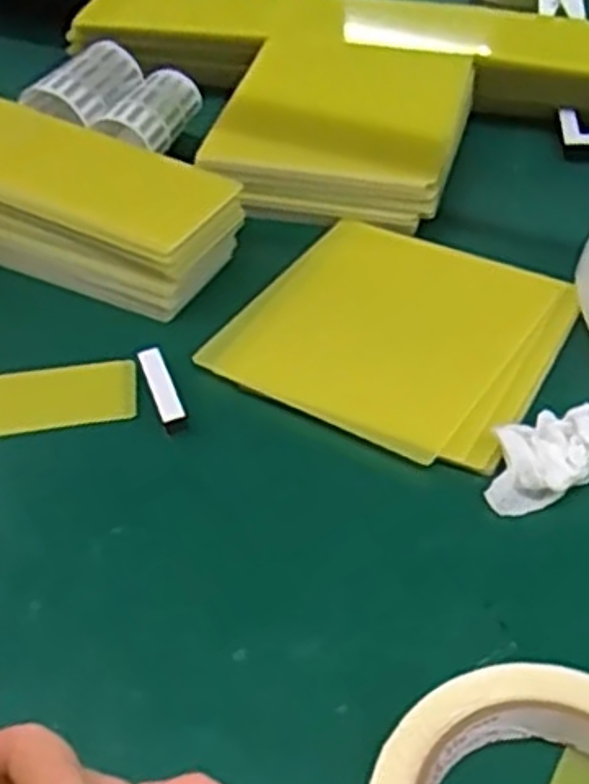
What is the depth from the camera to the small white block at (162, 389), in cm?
47.3
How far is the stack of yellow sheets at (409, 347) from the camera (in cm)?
50.1
